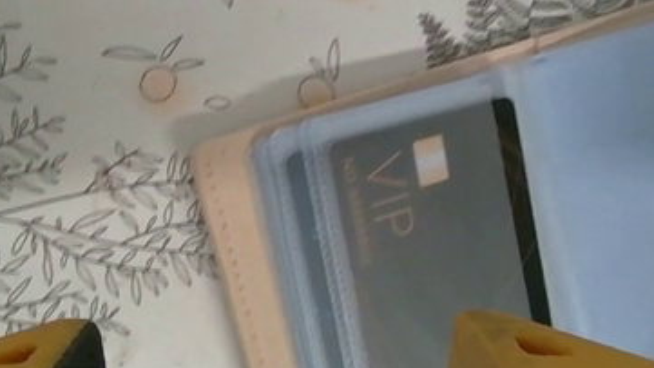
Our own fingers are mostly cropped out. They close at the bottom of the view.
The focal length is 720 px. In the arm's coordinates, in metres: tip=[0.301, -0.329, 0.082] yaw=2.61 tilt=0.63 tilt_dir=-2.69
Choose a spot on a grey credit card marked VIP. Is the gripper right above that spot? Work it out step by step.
Grey credit card marked VIP: at (432, 267)
Where the gripper would land: (156, 262)
Gap right in the image ≈ 0.064 m
Gap up in the image ≈ -0.005 m
Image right, in the arm's axes = (cos(yaw), sin(yaw)) = (cos(2.61), sin(2.61)) = (-0.862, 0.507)
Image up, in the arm's axes = (-sin(yaw), cos(yaw)) = (-0.507, -0.862)
Move = gap right × image right + gap up × image up = 0.064 × (-0.862, 0.507) + (-0.005) × (-0.507, -0.862) = (-0.053, 0.037) m
Target = tip + move = (0.301, -0.329) + (-0.053, 0.037) = (0.248, -0.292) m
Length of the move = √((-0.053)² + 0.037²) = 0.065 m
Lined up (within 0.02 m)? 0.065 ≥ 0.02, so no
